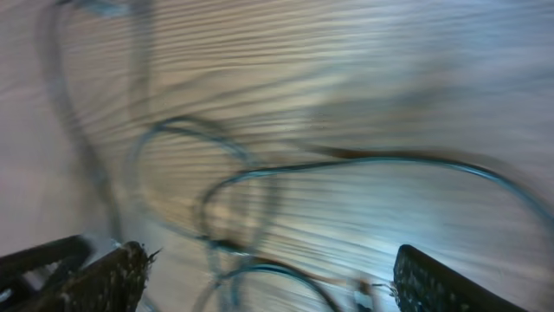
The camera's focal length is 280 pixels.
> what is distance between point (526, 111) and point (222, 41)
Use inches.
Approximately 7.6 inches.
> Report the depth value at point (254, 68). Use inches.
Approximately 8.1 inches.
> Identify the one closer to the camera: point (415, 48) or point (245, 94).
Point (415, 48).
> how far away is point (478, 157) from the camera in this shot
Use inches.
Approximately 6.2 inches.
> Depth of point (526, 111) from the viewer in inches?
Approximately 5.6 inches.
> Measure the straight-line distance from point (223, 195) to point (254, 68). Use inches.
Approximately 4.5 inches.
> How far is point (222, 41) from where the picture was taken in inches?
Approximately 8.3 inches.
